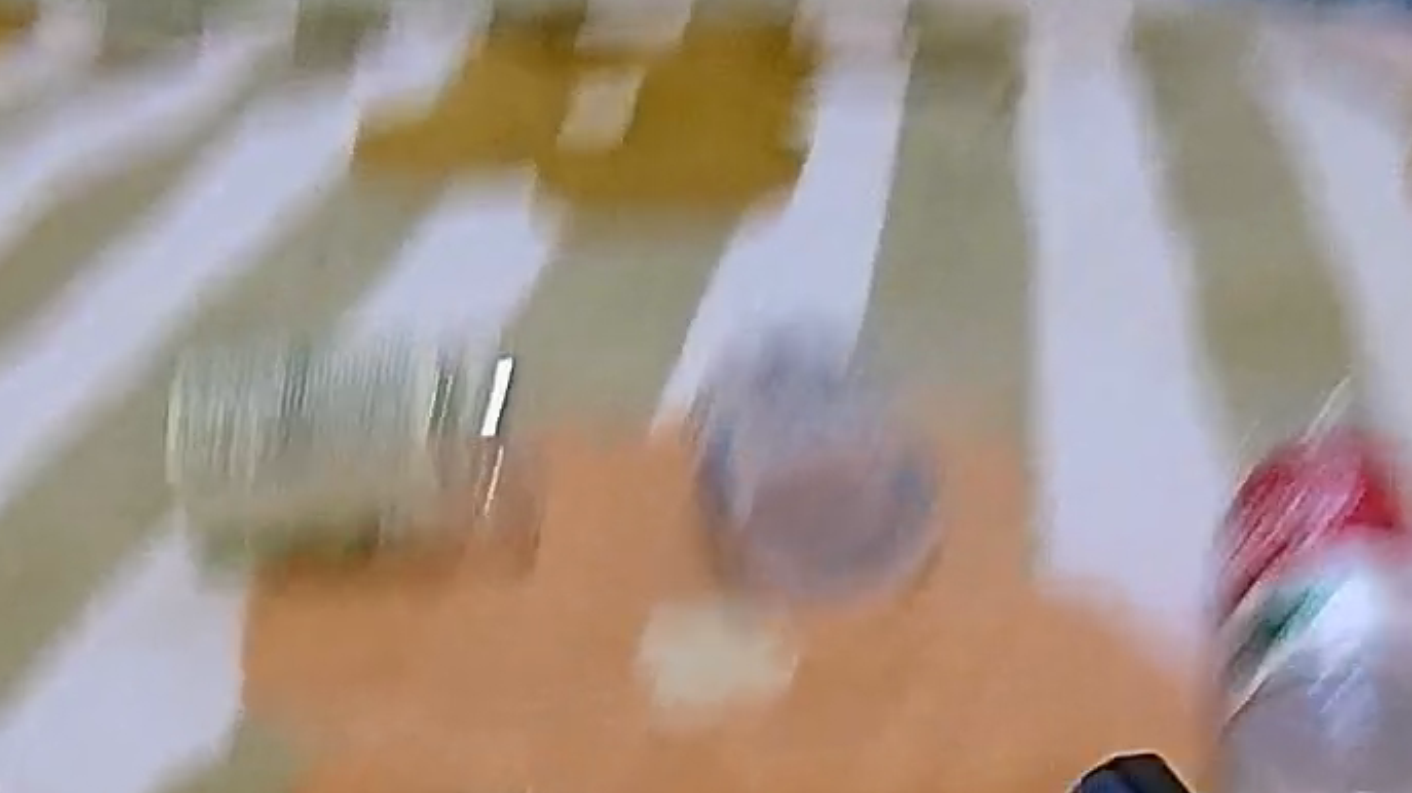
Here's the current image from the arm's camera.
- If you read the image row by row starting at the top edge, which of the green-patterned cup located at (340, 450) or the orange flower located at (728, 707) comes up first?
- the green-patterned cup
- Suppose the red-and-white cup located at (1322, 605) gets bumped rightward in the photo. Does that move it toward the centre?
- no
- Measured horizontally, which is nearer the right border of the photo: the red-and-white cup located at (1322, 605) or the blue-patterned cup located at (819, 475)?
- the red-and-white cup
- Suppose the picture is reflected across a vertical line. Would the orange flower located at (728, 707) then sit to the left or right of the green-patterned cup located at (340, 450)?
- left
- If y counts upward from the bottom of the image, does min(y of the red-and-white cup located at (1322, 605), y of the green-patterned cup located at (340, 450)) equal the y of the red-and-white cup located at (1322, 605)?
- yes
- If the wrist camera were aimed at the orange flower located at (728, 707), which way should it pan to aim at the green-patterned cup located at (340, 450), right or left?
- left
